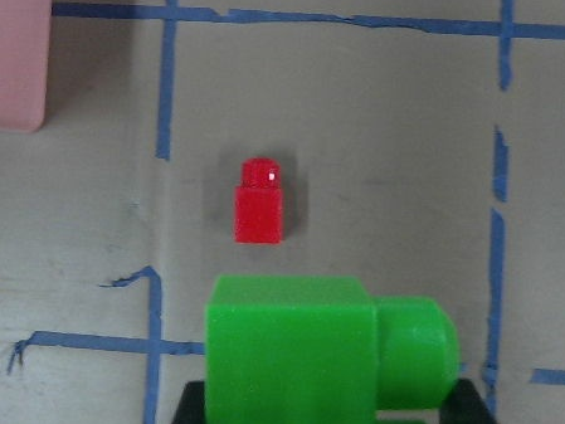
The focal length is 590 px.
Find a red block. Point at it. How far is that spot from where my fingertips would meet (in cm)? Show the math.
Where the fingertips would meet: at (326, 409), depth ≈ 16.0 cm
Red block: at (259, 195), depth ≈ 39.8 cm
Forward = object depth - fingertip depth = 39.8 - 16.0 = 23.8 cm
Right of the fingertips ≈ -2.8 cm
Down from the fingertips ≈ -6.0 cm
Straight-line distance = √(forward² + right² + down²) = √(23.8² + (-2.8)² + (-6.0)²) = 24.7 cm
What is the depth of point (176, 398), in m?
0.418
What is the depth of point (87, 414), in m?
0.424
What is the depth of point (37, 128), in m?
0.426
